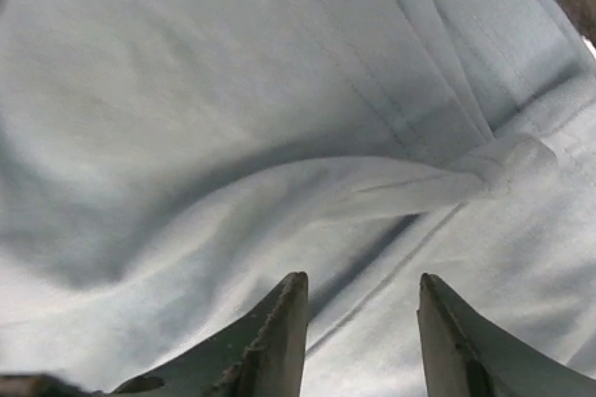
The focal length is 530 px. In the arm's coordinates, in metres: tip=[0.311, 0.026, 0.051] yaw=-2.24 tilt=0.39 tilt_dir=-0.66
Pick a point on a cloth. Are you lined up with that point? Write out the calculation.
Cloth: pixel (229, 91)
Spot straight below the gripper: (362, 231)
Error right in the picture: about -0.039 m
Error up in the picture: about 0.048 m
Picture right, in the arm's axes = (cos(yaw), sin(yaw)) = (cos(-2.24), sin(-2.24)) = (-0.620, -0.784)
Picture up, in the arm's axes = (-sin(yaw), cos(yaw)) = (0.784, -0.620)
Move = error right * picture right + error up * picture up = -0.039 * (-0.620, -0.784) + 0.048 * (0.784, -0.620) = (0.062, 0.001) m
New position = tip + move = (0.311, 0.026) + (0.062, 0.001) = (0.373, 0.027) m
Distance to move = sqrt(0.062^2 + 0.001^2) = 0.062 m
Lined up (within 0.02 m)? 0.062 >= 0.02, so no
